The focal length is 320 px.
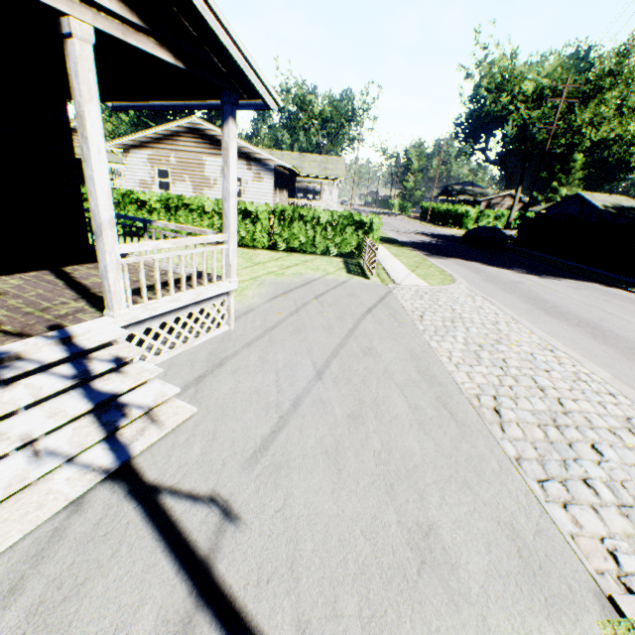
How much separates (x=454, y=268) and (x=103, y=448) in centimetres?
1687

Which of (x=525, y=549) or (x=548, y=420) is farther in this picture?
(x=548, y=420)

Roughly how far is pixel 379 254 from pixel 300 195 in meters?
62.6

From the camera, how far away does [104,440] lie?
11.9 feet

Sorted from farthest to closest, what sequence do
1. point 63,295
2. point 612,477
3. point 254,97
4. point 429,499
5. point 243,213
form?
point 243,213
point 254,97
point 63,295
point 612,477
point 429,499

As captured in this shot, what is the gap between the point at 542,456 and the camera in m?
4.29

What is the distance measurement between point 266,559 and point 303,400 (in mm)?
2338

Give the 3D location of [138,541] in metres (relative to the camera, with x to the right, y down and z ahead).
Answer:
(-1.60, 2.00, 2.84)

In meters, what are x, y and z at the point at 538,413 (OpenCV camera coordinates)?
(3.60, 1.56, 5.18)

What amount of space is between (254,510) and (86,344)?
9.47 feet

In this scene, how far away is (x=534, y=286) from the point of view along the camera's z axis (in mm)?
14430

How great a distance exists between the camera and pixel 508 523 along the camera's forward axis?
3.35 metres

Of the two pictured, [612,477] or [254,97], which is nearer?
[612,477]

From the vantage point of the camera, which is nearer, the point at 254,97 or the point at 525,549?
the point at 525,549

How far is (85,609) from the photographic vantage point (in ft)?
7.76

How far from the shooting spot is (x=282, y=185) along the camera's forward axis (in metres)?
27.0

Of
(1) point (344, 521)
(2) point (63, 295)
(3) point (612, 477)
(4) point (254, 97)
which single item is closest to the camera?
(1) point (344, 521)

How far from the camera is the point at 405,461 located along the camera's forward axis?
400 centimetres

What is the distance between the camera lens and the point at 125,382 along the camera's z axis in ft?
13.1

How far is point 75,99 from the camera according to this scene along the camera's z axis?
3664 mm

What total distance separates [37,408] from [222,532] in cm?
243

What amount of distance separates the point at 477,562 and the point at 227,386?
384 cm

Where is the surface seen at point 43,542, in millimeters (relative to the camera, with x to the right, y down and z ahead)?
(-2385, 1953, 2760)
